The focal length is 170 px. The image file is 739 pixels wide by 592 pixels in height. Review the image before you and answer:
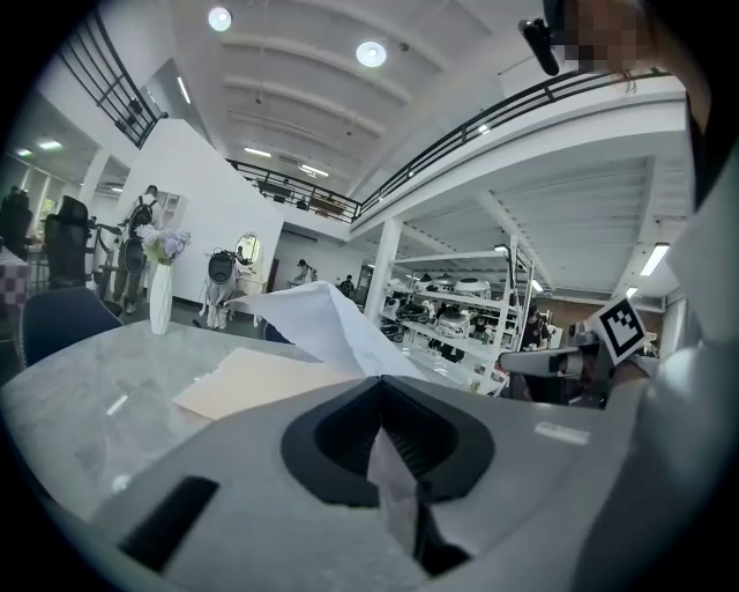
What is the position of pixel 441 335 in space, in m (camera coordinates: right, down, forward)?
(0.671, 0.425, 1.647)

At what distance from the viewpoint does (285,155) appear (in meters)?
5.685

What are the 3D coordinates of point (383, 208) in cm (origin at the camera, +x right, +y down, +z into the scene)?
(18.5, -162.3, 314.8)

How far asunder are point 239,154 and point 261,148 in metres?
0.971

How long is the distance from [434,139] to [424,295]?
13.103 feet

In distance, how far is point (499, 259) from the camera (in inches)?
51.89

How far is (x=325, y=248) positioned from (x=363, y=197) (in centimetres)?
320.3

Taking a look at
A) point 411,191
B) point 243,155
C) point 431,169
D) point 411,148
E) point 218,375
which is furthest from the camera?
point 243,155

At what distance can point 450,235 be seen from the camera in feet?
11.459

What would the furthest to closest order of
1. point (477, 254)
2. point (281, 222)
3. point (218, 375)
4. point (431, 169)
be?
point (281, 222) → point (431, 169) → point (477, 254) → point (218, 375)

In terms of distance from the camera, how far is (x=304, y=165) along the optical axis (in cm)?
610.9

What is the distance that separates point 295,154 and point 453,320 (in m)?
8.389

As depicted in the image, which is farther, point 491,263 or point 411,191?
point 411,191

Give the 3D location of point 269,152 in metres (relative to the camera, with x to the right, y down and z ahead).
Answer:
(-4.321, -5.841, 5.387)

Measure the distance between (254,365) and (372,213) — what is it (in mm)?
3638

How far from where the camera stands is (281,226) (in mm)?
2983

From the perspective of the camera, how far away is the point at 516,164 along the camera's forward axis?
42.75 inches

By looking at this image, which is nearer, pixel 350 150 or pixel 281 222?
pixel 281 222

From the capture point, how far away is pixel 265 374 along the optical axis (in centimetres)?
38.7

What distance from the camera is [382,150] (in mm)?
4350

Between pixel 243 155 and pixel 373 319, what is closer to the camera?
pixel 373 319

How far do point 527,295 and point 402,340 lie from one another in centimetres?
181.9

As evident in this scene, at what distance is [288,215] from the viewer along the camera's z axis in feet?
13.493
